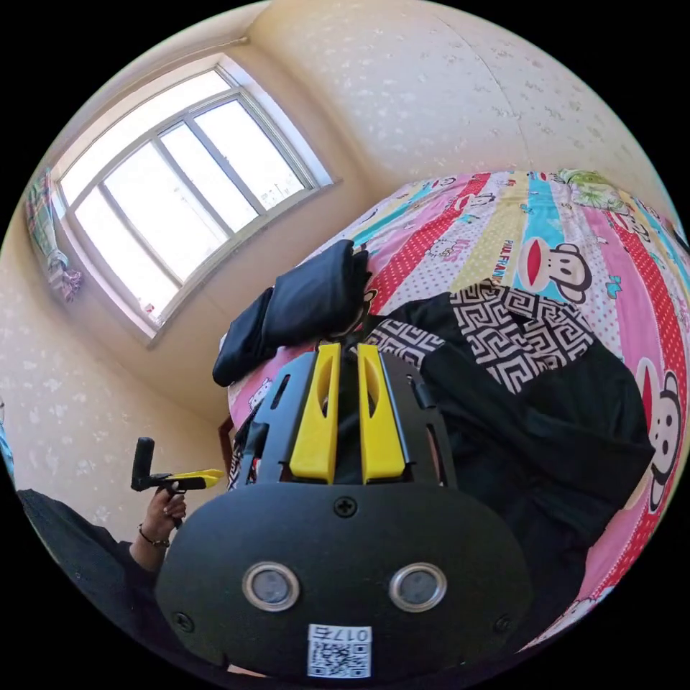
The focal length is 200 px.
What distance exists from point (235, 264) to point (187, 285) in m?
0.504

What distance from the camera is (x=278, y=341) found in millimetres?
673

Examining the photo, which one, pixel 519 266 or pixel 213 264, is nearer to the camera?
pixel 519 266

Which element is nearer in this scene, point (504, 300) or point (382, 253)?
point (504, 300)

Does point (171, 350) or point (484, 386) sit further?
point (171, 350)

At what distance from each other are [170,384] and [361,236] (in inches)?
83.50

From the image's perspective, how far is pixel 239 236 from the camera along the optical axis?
159.9 centimetres

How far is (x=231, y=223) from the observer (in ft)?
5.163

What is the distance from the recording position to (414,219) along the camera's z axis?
900mm

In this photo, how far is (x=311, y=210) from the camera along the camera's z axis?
1.733 meters

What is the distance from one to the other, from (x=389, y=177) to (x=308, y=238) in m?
1.102

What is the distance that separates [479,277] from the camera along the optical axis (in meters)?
0.469

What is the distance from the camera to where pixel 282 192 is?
1.730 m

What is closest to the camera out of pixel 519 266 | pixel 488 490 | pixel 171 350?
pixel 488 490

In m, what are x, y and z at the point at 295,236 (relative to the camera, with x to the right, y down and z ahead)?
(-0.504, -1.130, 1.752)

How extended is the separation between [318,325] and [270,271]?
1.492 metres

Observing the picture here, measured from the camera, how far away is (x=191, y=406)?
1.716 m

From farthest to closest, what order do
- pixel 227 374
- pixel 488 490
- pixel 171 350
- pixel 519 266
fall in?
pixel 171 350 → pixel 227 374 → pixel 519 266 → pixel 488 490

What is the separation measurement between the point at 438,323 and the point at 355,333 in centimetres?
23.0

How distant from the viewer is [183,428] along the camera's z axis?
58.09 inches

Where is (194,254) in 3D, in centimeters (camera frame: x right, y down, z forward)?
(-146.6, -95.2, 148.8)

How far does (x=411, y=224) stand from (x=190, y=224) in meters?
1.965

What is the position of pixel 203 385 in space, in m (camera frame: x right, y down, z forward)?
(-1.456, 0.328, 1.741)
